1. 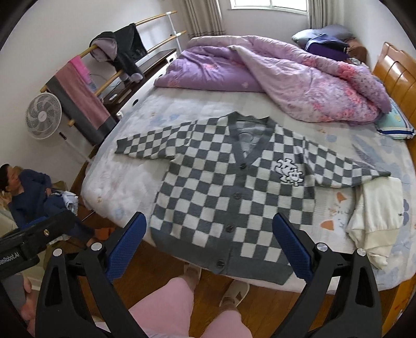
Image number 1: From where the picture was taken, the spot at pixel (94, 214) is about 117 centimetres away.
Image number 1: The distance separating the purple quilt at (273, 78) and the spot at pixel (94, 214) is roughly 172 centimetres.
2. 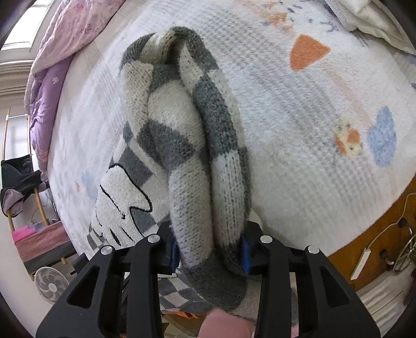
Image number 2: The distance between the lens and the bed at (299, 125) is 14 centimetres.
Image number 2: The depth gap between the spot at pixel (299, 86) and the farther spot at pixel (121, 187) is 6 centimetres.
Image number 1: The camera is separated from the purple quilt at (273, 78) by 70 centimetres.
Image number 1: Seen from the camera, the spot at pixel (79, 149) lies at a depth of 141 centimetres.
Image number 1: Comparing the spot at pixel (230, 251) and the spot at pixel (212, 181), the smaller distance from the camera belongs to the spot at pixel (230, 251).
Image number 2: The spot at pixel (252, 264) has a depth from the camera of 7 centimetres.
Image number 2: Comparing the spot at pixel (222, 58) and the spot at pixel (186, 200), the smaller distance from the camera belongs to the spot at pixel (186, 200).
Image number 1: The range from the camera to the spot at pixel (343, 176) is 46 centimetres.
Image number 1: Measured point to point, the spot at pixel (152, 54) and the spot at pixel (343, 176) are 273 centimetres apart.
